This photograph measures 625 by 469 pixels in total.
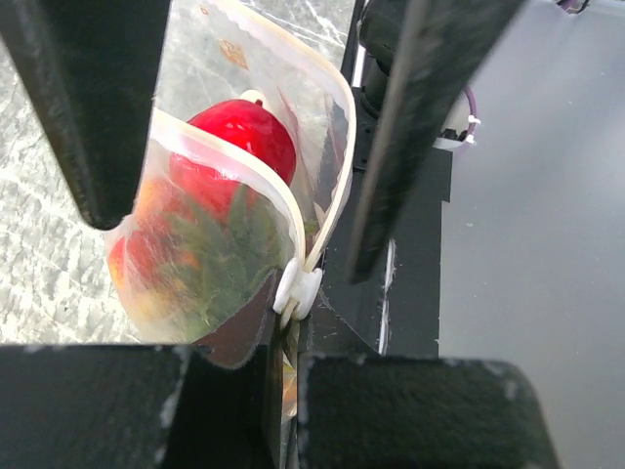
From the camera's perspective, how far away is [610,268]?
39.7 cm

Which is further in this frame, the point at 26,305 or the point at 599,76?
the point at 599,76

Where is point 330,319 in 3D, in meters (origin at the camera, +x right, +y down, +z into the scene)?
(0.005, 0.021, 0.096)

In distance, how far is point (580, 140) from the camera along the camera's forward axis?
18.07 inches

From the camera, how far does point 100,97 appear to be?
7.8 cm

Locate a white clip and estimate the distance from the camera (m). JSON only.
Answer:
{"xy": [299, 291], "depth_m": 0.109}

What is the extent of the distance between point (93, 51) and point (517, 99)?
51.8 cm

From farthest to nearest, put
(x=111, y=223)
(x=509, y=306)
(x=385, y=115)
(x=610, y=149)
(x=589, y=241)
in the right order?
1. (x=610, y=149)
2. (x=589, y=241)
3. (x=509, y=306)
4. (x=111, y=223)
5. (x=385, y=115)

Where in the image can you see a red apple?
[242, 137]

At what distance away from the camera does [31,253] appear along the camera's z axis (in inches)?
13.81

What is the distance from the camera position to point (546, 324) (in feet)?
1.20

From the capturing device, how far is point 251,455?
0.07 meters

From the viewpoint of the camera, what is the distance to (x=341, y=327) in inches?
3.57

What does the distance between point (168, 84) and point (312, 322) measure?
42.9 cm

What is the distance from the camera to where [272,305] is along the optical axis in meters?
0.11

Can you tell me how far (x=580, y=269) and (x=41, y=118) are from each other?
0.47 metres

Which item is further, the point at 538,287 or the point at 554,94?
the point at 554,94

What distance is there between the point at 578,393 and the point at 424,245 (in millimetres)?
191

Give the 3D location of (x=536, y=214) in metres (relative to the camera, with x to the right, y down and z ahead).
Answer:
(0.246, -0.024, 0.413)
